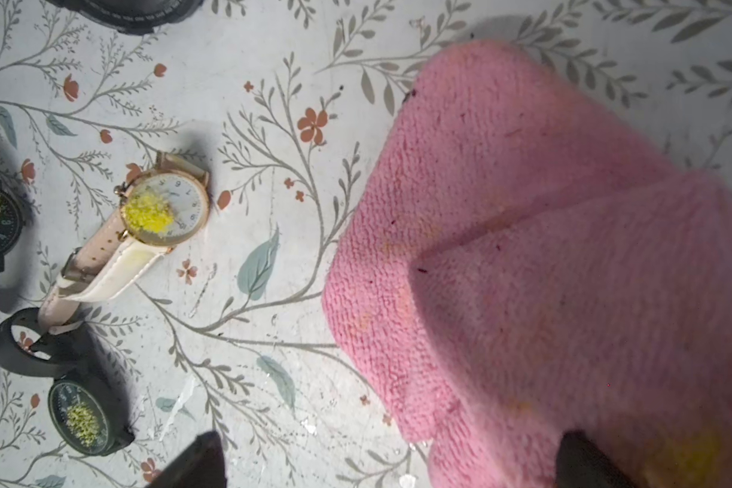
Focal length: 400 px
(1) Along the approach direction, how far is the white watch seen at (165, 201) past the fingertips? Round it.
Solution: About 9 cm.
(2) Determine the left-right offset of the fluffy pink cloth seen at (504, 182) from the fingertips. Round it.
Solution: About 3 cm right, I think.
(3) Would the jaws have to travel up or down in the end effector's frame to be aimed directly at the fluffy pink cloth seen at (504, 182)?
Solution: The gripper should go up.
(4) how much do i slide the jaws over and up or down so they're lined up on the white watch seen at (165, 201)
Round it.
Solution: Adjust 9 cm left and 2 cm up.
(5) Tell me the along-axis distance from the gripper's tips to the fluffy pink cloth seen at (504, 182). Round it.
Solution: About 5 cm, forward only.
